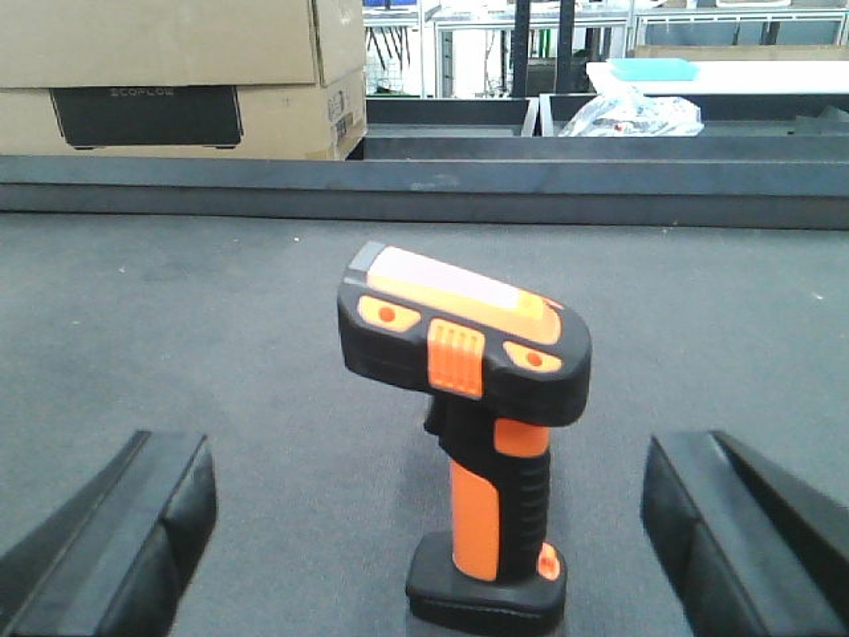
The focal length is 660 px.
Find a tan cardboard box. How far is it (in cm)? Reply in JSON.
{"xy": [231, 122], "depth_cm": 84.9}
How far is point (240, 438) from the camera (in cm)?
46.4
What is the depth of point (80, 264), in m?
0.745
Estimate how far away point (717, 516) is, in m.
0.090
